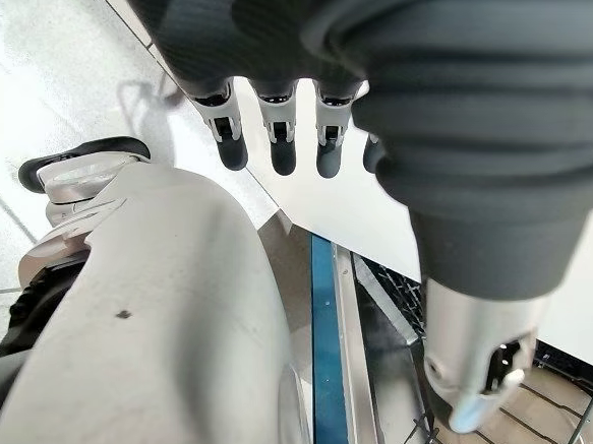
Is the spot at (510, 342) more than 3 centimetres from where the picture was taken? Yes
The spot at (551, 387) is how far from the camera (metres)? 0.353 metres
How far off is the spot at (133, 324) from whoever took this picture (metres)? 0.104 metres
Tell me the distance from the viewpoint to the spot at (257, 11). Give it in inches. 2.8 inches
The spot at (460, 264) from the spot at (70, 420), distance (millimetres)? 95 millimetres
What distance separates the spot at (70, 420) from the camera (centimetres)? 7.4 centimetres
